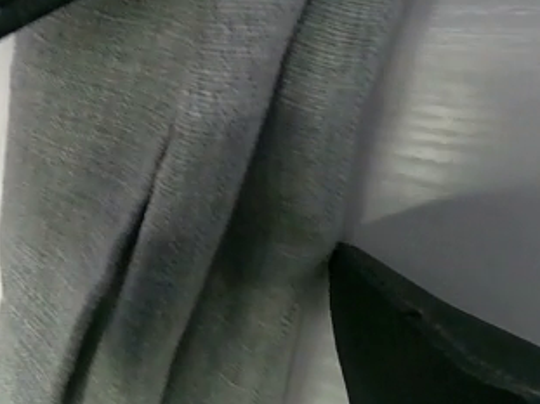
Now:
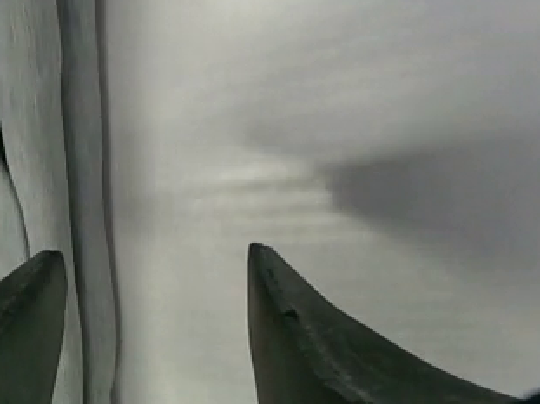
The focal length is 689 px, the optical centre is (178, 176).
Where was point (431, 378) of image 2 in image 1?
on the gripper
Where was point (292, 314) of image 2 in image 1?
on the gripper
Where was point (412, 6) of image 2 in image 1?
out of view
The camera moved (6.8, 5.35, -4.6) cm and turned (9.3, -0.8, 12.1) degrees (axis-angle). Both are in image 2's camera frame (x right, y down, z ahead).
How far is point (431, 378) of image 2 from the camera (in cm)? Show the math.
Match in image 1: it moves with the camera, so can't triangulate
Estimated depth ≈ 7.9 cm
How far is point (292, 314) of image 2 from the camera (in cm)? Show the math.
Match in image 1: it moves with the camera, so can't triangulate
Estimated depth ≈ 10.3 cm
